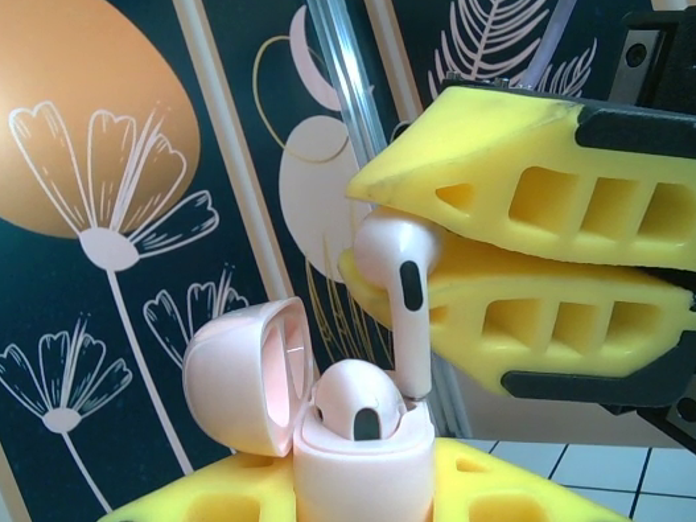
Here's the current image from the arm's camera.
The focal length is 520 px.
Operator: If you stretched a string from the pale pink earbud at 404,288 straight to the seated earbud at 355,407, how long would it be in m?
Robot: About 0.020 m apart.
Operator: Which one's further back, the pink charging case at 350,486 or point 329,346?
Robot: Point 329,346, by depth.
Operator: Please identify which of the seated earbud at 355,407 and point 115,459 is nearest the camera.
Robot: It looks like the seated earbud at 355,407 is nearer.
Operator: Compute the depth of point 382,241 in camera coordinates. I need it in m.
Robot: Somewhere near 0.084 m.
Operator: What's the distance to the pale pink earbud at 404,288 from the camera position in m?
Robot: Roughly 0.082 m.
Operator: Along the viewing direction, how far away is point 587,346 in m?
Robot: Its depth is about 0.098 m.
Operator: Camera distance of point 458,448 in m?
Robot: Approximately 0.085 m.
